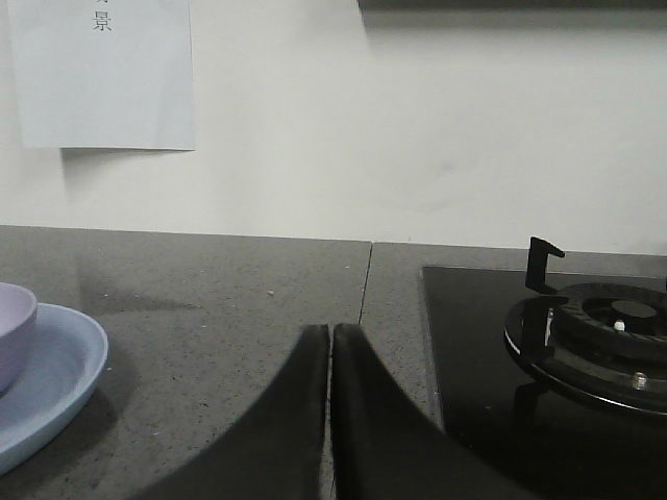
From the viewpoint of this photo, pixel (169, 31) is 63.1 cm away.
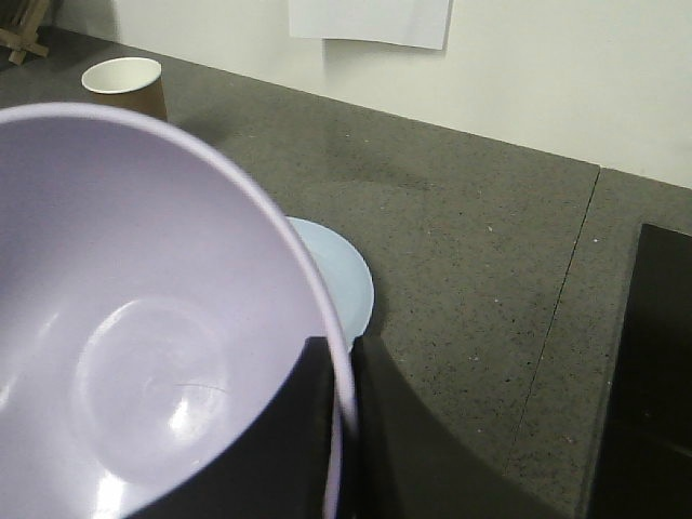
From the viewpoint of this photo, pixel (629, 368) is 47.9 cm away.
